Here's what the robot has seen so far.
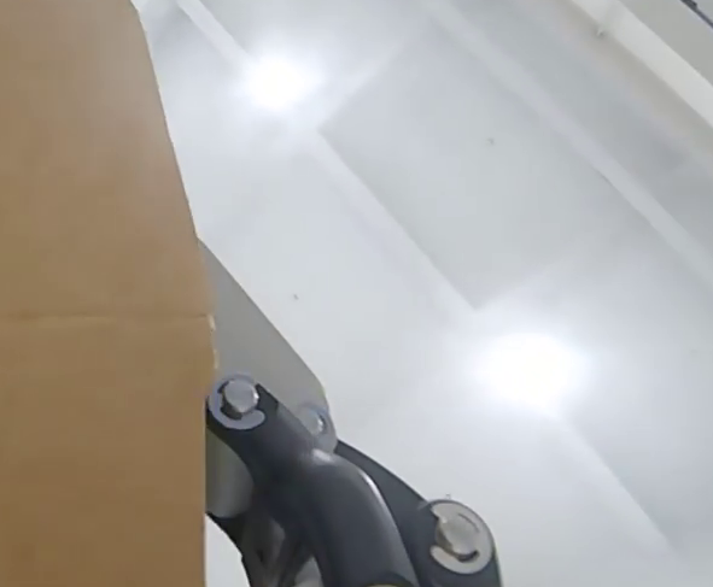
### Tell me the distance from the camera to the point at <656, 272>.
6.39m

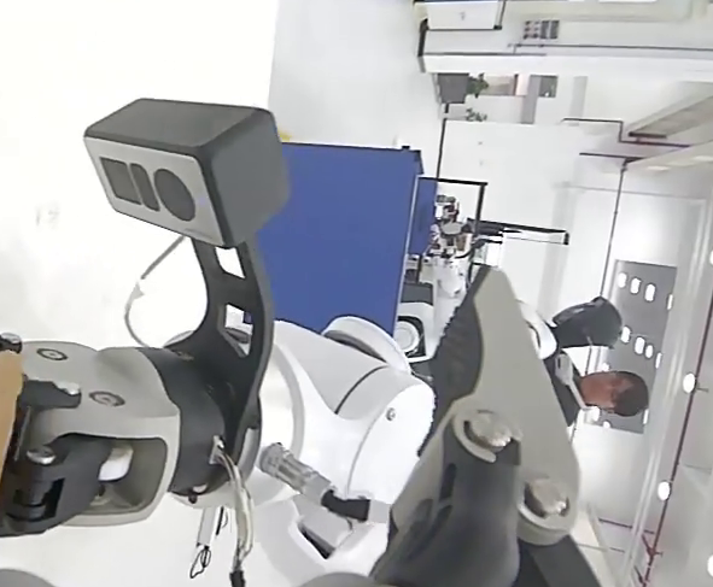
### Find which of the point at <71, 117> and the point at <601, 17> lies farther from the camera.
the point at <601, 17>

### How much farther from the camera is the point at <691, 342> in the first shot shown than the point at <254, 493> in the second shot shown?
6.23m

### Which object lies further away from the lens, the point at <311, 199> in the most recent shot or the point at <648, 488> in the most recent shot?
the point at <648, 488> in the most recent shot

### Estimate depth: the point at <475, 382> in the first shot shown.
6.91m

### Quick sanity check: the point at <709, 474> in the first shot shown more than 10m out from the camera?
no

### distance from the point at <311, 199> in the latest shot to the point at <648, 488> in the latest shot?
8.26m

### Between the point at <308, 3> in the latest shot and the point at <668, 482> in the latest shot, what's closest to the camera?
the point at <308, 3> in the latest shot

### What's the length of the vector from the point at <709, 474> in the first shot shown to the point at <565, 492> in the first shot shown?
1.28m

